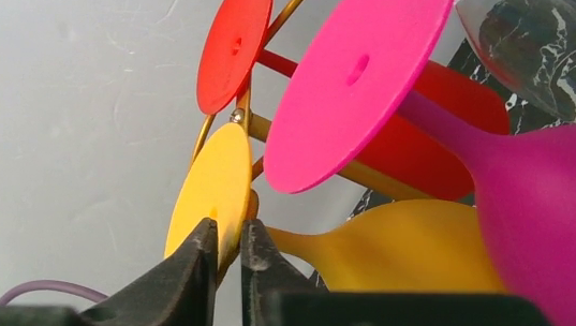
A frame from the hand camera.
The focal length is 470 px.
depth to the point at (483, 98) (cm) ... 28
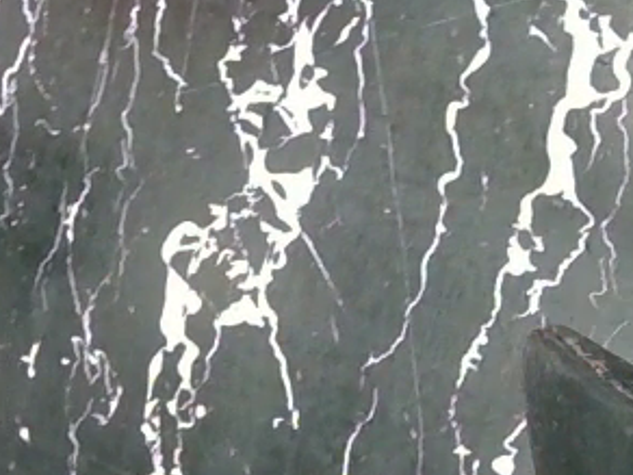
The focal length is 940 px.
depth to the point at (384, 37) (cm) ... 33
